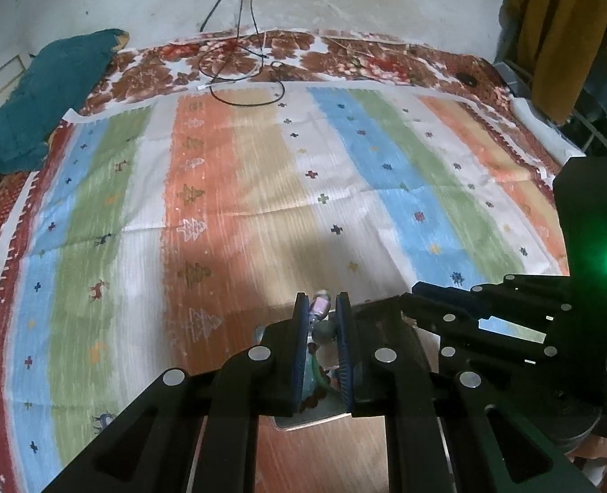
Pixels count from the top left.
**Question:** Quick one: the surface at column 391, row 254 or the surface at column 440, row 208, which is farther out from the camera?
(A) the surface at column 440, row 208
(B) the surface at column 391, row 254
**Answer:** A

**Question:** Give me the depth of the surface at column 375, row 283.
(A) 13 inches
(B) 22 inches
**Answer:** A

**Question:** How long would a straight line from the surface at column 396, row 234 to the surface at column 440, row 208 be?
(A) 5 inches
(B) 2 inches
(C) 1 inch
(D) 9 inches
**Answer:** A

**Question:** From the surface at column 391, row 254, how far is the surface at column 449, row 234?
(A) 10 inches
(B) 1 inch
(C) 2 inches
(D) 5 inches
**Answer:** D

**Question:** please estimate depth for the surface at column 449, row 234
(A) 33 inches
(B) 15 inches
**Answer:** B

**Question:** Could you figure out which of the surface at column 172, row 302 and the surface at column 396, row 234 is farther away?
(A) the surface at column 172, row 302
(B) the surface at column 396, row 234
**Answer:** B

